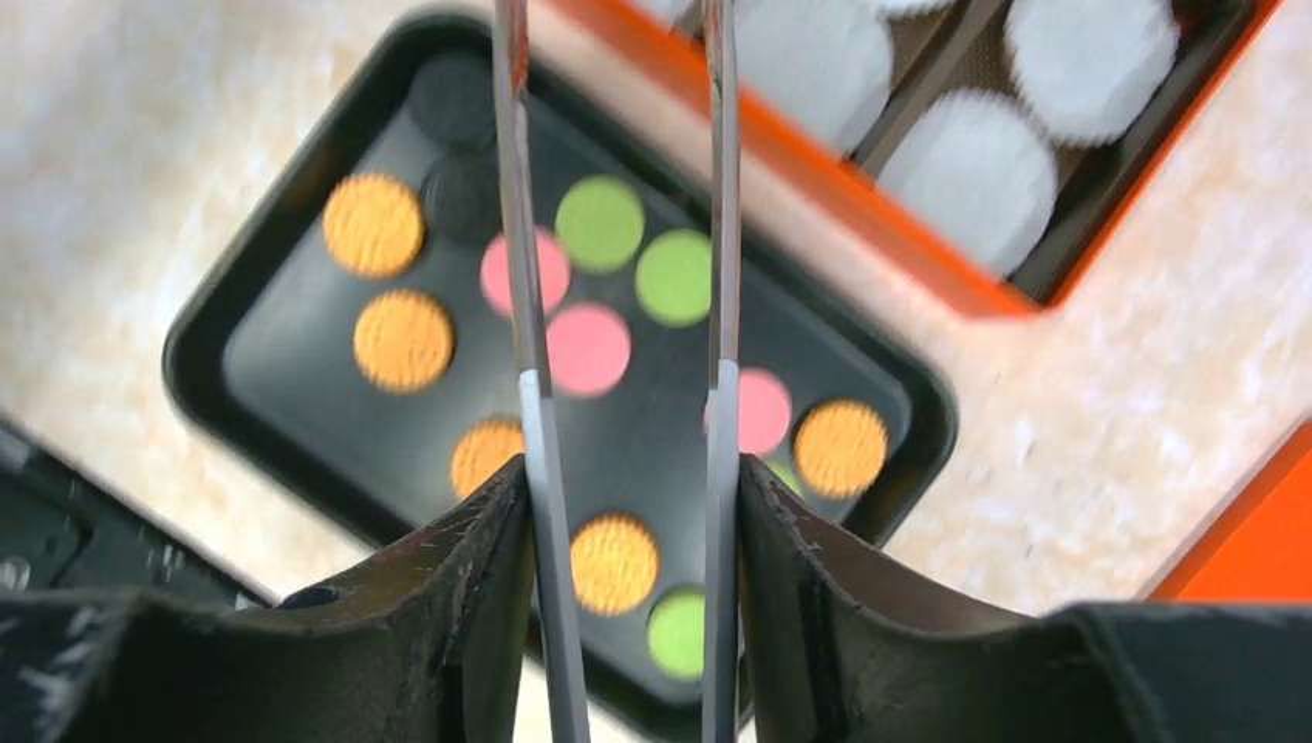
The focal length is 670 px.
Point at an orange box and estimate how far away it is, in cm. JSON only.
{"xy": [658, 50], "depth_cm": 30.4}
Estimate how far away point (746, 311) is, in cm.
35.1
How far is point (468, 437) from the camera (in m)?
0.34
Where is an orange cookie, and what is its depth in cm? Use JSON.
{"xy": [370, 212], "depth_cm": 32.7}
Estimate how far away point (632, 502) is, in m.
0.35
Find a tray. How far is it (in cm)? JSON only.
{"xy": [353, 441], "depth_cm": 34.3}
